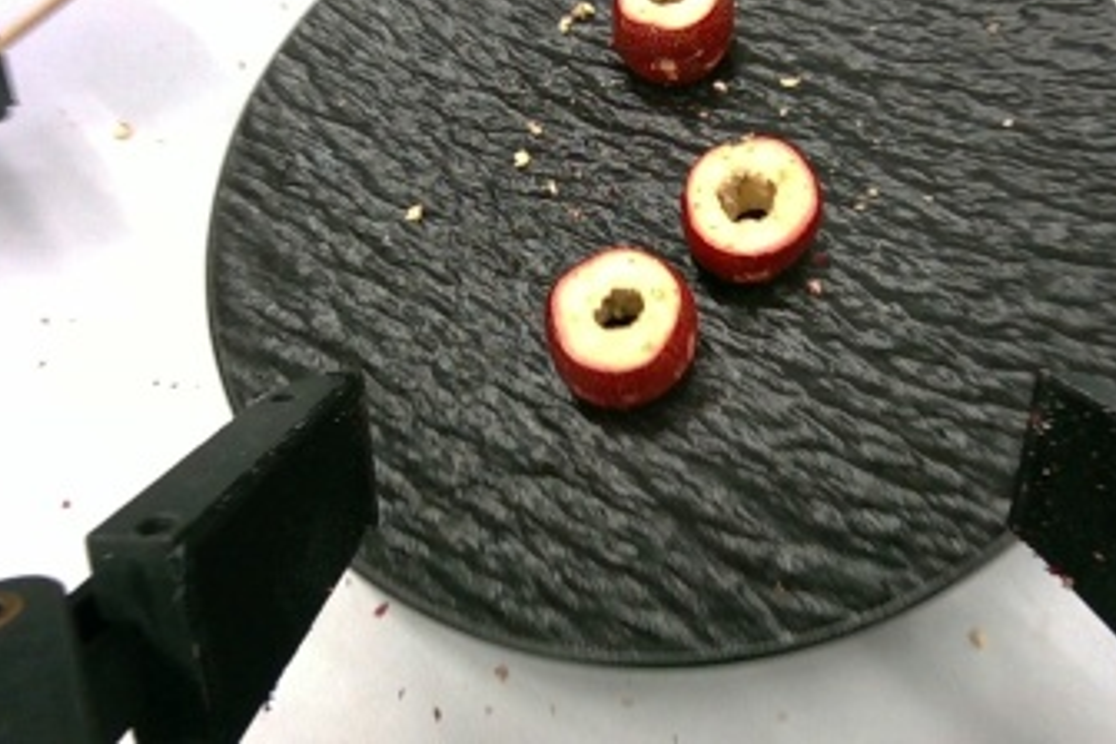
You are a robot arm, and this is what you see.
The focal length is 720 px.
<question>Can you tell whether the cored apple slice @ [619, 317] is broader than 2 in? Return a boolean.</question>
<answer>False</answer>
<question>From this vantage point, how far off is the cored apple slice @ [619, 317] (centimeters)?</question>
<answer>The depth is 14.3 cm.</answer>
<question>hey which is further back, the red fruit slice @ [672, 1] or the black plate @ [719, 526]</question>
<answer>My answer is the red fruit slice.</answer>
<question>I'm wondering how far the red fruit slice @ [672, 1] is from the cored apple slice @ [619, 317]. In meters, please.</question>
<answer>It comes to 0.082 m.</answer>
